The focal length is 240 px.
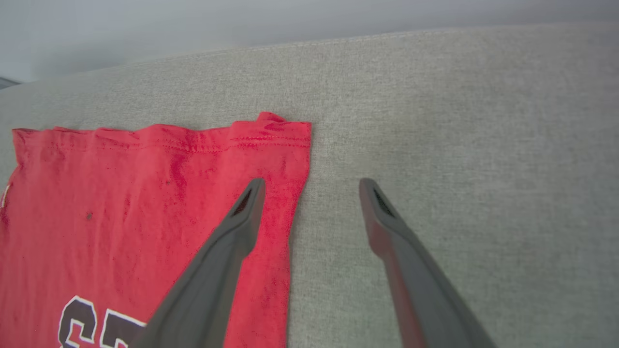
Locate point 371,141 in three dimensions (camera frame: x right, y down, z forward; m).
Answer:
(0.045, -0.021, 0.169)

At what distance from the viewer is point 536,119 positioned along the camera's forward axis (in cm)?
15.0

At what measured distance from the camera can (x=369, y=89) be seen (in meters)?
0.181

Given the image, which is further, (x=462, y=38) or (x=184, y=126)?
(x=184, y=126)

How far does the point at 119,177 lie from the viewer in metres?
0.213

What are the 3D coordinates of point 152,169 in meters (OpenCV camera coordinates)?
(-0.131, -0.002, 0.196)

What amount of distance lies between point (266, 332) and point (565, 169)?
216 mm

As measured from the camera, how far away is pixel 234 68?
21.9cm

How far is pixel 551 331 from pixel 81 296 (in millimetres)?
343

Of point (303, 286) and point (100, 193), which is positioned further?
point (100, 193)

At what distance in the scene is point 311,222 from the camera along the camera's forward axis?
16.4 centimetres

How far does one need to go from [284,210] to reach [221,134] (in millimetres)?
87

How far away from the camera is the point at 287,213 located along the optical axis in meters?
0.168

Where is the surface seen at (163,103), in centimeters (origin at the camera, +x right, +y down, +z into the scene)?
(-14.2, -6.6, 22.8)

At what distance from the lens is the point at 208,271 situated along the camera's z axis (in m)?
0.063

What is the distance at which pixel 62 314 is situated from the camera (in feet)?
0.646

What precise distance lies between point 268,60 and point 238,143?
0.084 m

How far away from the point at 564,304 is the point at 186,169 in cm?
26.9

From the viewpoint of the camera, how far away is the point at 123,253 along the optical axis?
19.1cm

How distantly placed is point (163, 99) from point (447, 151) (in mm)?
253

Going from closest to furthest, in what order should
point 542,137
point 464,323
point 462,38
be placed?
1. point 464,323
2. point 542,137
3. point 462,38

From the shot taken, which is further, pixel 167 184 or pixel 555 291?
pixel 167 184

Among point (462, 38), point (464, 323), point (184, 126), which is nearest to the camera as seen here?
point (464, 323)
